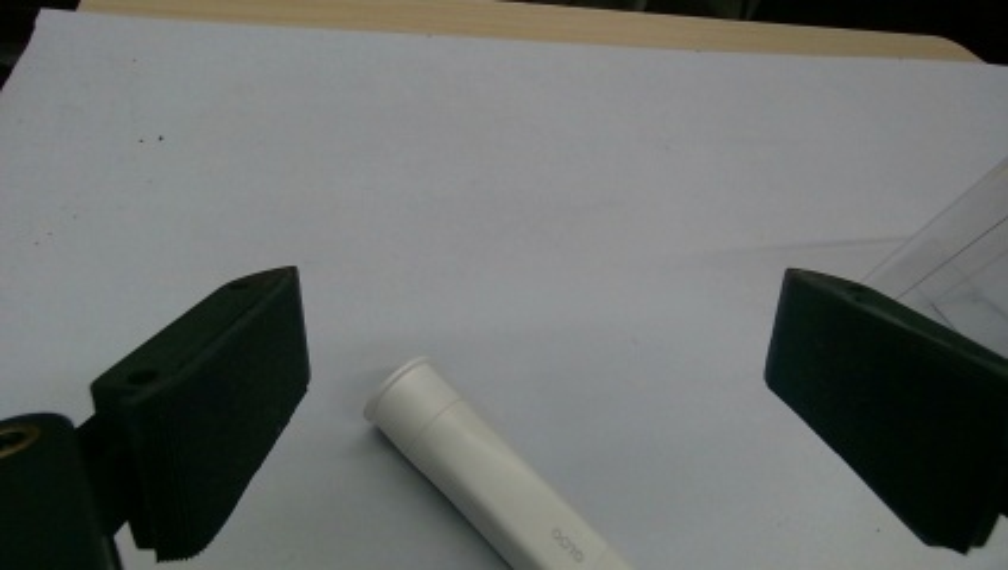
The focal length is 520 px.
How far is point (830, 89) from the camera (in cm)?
38.6
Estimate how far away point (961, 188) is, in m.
0.335
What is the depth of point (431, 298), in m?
0.206
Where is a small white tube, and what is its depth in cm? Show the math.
Pixel: (474, 469)
Edges: (466, 517), (521, 461)
Size in pixels = sqrt((521 - 466)^2 + (517 - 461)^2) = 78 px
True size: about 2.3 cm
Distance = focal length * true size / size in pixels = 520 * 2.3 / 78 = 15.3 cm
